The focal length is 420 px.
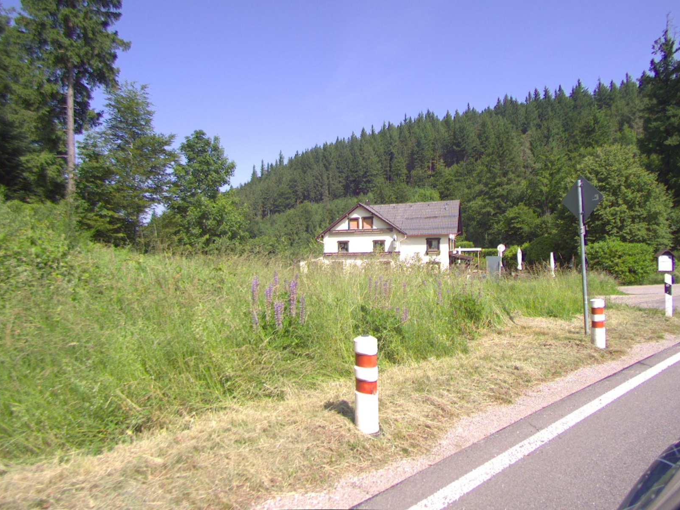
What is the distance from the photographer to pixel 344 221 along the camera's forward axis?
50791 mm

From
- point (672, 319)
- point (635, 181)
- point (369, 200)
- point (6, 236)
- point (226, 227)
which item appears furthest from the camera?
point (369, 200)

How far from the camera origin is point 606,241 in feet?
117

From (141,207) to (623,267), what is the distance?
3585 centimetres

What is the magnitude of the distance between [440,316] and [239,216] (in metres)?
28.5

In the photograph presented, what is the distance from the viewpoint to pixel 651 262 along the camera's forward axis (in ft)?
112

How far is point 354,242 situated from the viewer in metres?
50.4

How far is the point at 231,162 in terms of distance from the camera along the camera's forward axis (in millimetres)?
35753

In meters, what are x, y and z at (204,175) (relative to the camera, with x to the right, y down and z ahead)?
(-11.12, -6.26, 34.19)

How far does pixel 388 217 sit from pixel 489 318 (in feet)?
140

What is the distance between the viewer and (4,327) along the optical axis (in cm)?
364

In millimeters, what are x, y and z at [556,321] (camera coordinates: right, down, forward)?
(4529, 1352, 8967)

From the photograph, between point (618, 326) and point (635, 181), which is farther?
point (635, 181)

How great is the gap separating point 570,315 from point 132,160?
2418 centimetres

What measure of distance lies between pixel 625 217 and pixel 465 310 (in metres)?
39.1

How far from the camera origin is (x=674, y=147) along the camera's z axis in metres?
53.8

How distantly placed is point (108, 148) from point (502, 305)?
25.3m

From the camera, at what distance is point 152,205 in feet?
85.6

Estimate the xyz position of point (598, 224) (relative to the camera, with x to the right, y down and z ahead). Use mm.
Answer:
(23556, -2737, 39055)

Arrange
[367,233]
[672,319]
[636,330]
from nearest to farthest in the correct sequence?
[636,330] < [672,319] < [367,233]

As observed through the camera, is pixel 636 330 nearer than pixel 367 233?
Yes

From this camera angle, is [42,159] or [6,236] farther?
[42,159]

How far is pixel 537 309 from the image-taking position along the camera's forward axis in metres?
9.53
